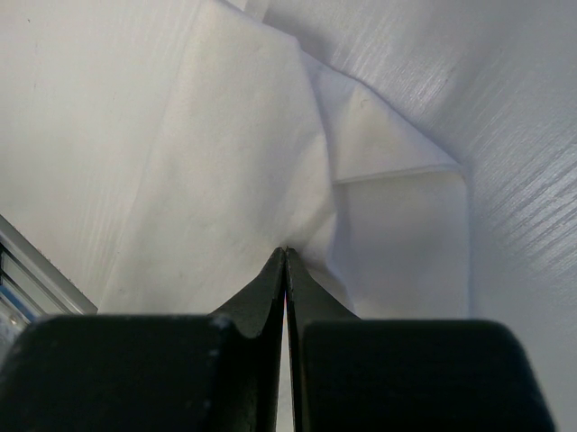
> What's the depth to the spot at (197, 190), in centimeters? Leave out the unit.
15.7
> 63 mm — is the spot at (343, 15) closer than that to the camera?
Nope
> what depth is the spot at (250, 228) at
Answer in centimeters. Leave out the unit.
15.0
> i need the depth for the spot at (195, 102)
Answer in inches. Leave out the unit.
5.6
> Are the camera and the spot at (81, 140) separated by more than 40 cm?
Nope
